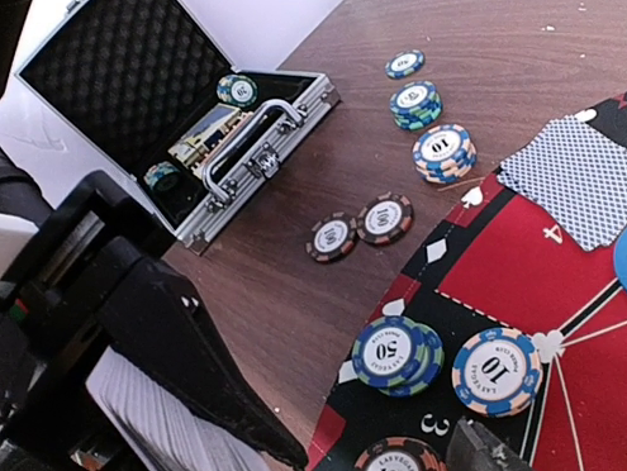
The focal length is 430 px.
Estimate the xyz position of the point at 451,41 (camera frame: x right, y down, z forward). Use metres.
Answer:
(0.132, -0.183, 0.365)

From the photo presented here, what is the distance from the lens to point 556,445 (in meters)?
0.146

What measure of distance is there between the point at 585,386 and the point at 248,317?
0.720 feet

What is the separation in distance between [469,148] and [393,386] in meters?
0.154

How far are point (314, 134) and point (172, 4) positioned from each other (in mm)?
265

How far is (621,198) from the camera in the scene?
18.7 centimetres

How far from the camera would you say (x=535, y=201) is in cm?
22.0

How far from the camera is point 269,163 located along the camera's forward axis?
1.233 ft

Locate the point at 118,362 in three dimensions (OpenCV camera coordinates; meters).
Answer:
(-0.045, 0.030, 0.090)

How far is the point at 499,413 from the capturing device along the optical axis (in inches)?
6.28

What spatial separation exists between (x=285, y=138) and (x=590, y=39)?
279 millimetres

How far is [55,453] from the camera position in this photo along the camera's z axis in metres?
0.095

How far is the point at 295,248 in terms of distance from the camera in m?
0.315

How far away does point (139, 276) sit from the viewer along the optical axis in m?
0.099

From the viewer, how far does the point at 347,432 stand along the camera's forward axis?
0.671ft

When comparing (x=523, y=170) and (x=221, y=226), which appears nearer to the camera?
(x=523, y=170)

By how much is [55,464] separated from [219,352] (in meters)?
0.059

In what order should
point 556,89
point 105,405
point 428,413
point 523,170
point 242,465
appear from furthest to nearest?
point 556,89, point 523,170, point 428,413, point 242,465, point 105,405

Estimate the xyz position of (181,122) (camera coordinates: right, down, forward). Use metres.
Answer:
(-0.169, -0.145, 0.520)

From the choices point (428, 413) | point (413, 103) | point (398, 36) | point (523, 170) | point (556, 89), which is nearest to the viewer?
point (428, 413)

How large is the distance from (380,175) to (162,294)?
0.234 metres

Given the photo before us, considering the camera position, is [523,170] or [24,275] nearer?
[24,275]

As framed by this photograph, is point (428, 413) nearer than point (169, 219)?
Yes
